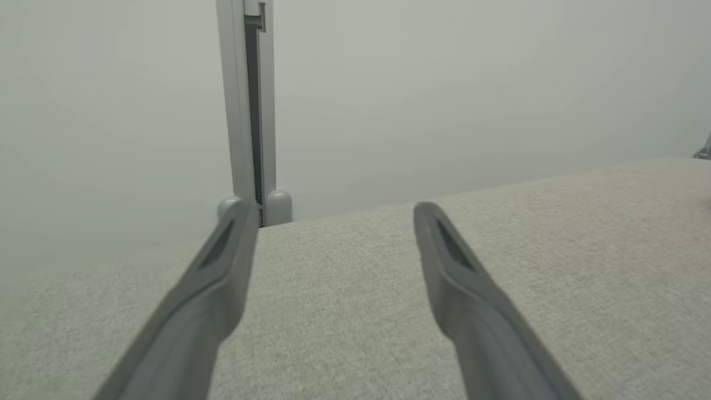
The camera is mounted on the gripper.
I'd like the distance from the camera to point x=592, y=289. About 24.3 cm
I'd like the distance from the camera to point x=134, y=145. About 50.4 cm
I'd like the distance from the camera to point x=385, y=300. About 23.3 cm
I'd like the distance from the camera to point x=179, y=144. About 52.6 cm
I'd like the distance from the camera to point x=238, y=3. About 47.9 cm
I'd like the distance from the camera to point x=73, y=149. About 47.9 cm
